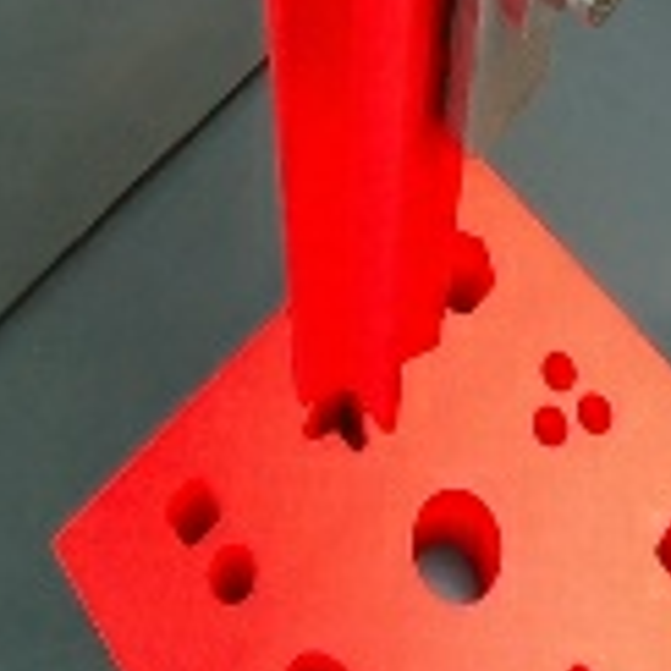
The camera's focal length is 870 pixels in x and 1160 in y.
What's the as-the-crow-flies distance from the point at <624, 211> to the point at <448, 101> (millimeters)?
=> Approximately 356 mm.
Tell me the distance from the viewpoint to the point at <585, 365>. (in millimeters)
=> Approximately 369 mm.
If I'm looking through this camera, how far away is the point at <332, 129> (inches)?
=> Approximately 5.4 in.
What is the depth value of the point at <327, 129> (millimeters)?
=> Approximately 138 mm.
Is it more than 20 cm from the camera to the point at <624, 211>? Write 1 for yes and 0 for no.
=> 1
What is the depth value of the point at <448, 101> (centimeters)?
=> Approximately 13.1 cm.
